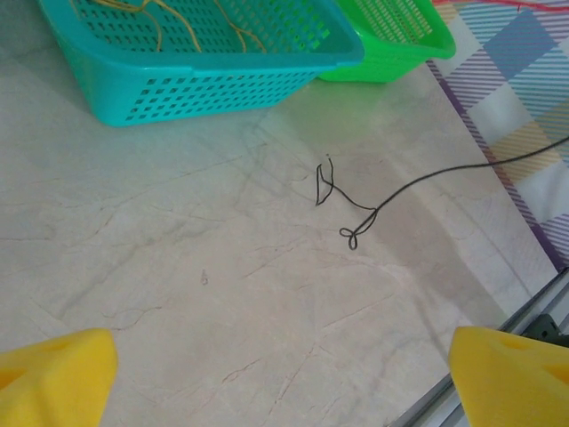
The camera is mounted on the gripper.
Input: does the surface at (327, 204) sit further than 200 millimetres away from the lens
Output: yes
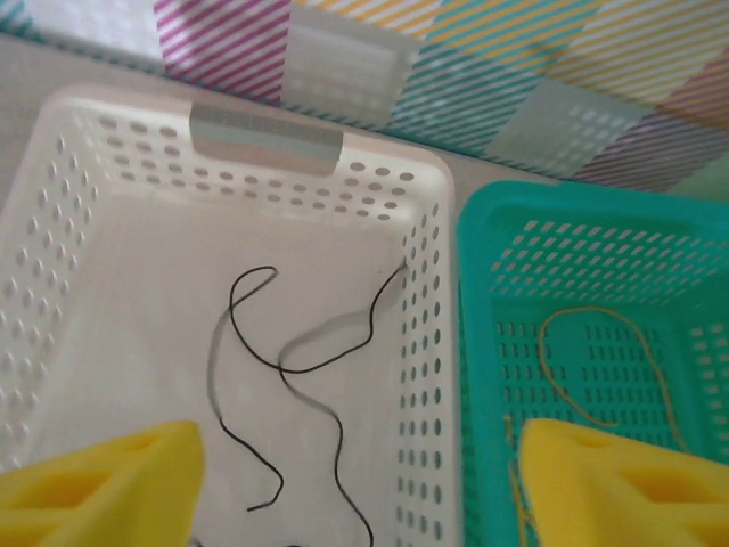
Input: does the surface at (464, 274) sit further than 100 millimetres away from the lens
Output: yes
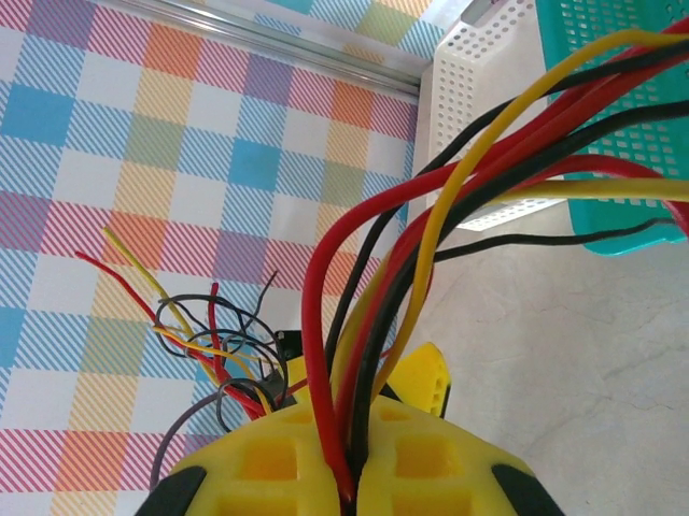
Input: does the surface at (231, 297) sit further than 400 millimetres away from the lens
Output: yes
